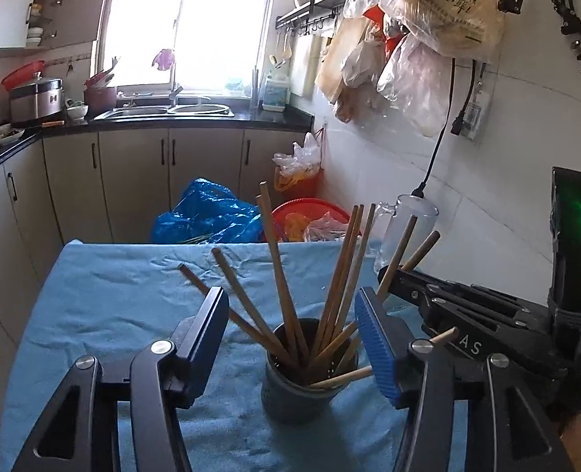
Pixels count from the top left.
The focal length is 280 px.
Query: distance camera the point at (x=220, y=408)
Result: approximately 25.1 cm
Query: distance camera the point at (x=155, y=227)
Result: approximately 70.1 cm
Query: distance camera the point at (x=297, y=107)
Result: approximately 150.3 cm
